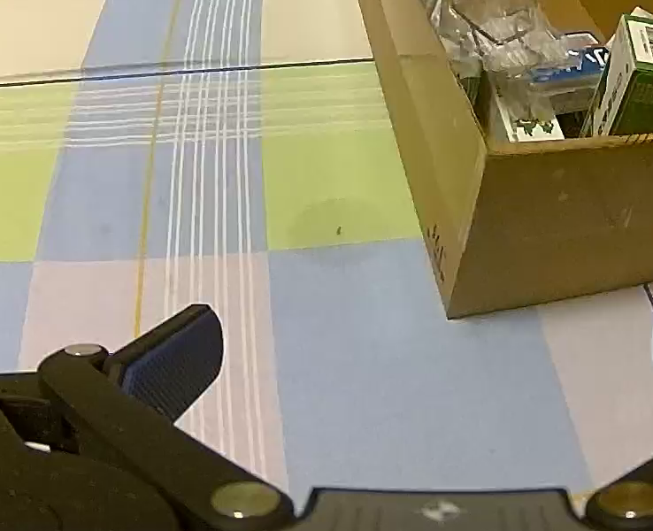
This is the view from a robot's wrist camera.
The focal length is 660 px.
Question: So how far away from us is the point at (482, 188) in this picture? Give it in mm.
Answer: 270 millimetres

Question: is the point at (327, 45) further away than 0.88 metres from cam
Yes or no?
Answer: No

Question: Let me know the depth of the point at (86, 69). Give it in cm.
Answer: 48 centimetres

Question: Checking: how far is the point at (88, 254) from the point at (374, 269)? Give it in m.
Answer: 0.17 metres

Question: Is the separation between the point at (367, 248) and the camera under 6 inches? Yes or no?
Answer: No

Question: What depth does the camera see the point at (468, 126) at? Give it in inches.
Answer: 11 inches

